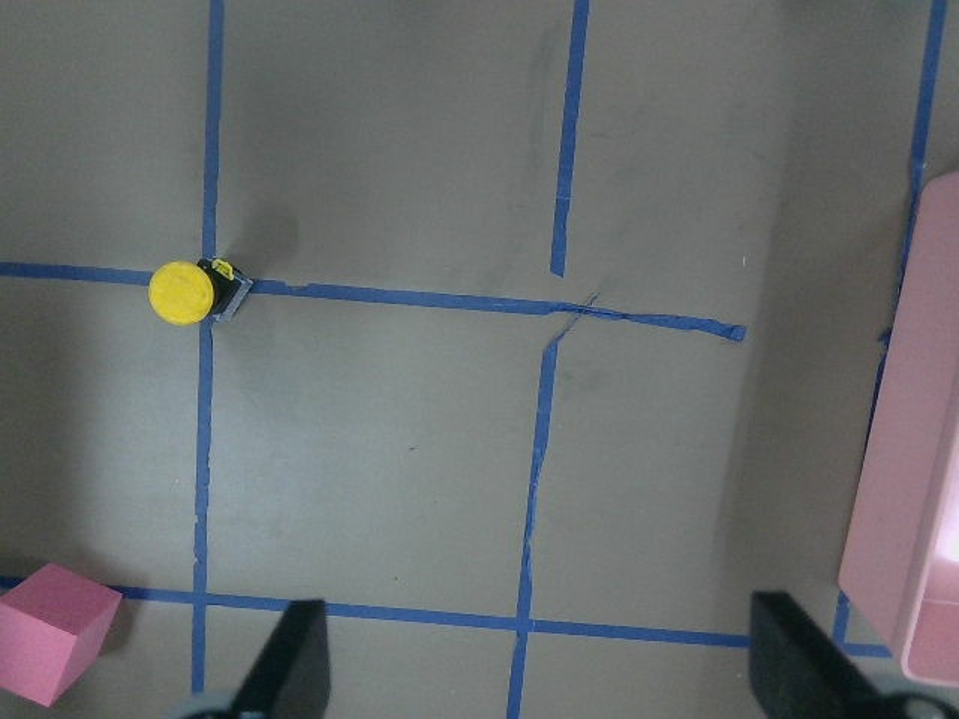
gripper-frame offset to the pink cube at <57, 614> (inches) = 12.0 left / 5.8 down / 11.6 forward
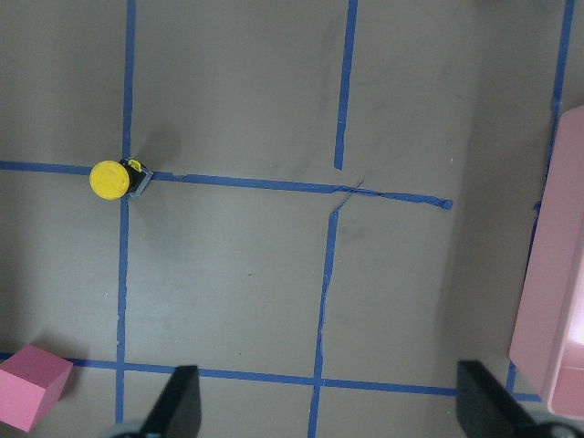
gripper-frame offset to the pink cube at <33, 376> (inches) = 12.0 left / 5.8 down / 11.5 forward
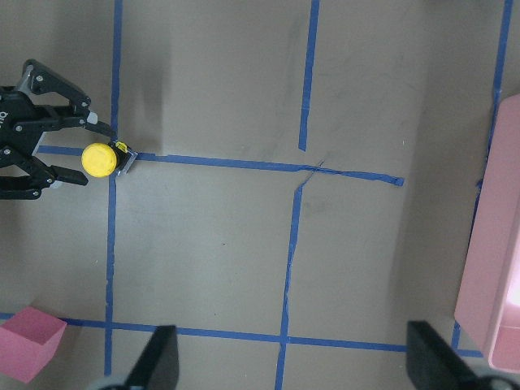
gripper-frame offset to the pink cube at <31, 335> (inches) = 11.9 left / 5.8 down / 11.5 forward
